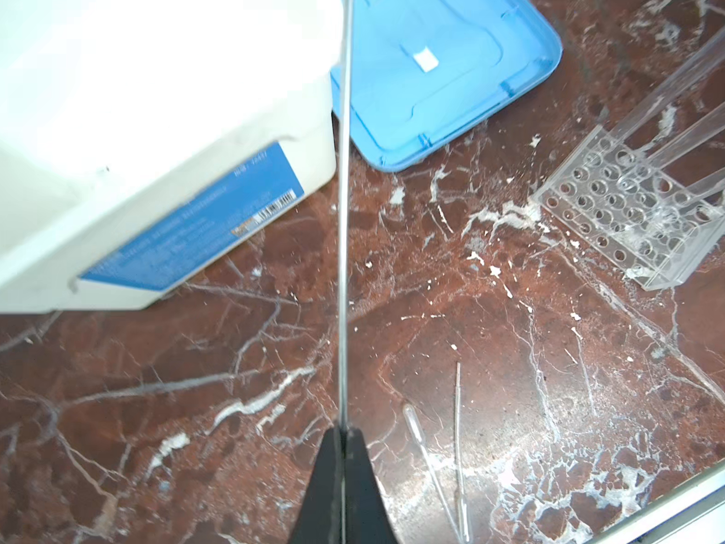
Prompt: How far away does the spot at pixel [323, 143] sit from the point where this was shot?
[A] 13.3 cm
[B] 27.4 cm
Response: B

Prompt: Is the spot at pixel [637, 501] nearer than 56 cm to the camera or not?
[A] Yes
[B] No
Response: A

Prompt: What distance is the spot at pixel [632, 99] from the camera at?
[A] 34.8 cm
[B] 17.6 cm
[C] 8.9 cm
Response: A

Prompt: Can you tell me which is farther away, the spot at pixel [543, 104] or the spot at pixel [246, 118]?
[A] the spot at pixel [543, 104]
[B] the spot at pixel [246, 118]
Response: A

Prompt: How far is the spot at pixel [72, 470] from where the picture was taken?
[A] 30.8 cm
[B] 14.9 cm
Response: A

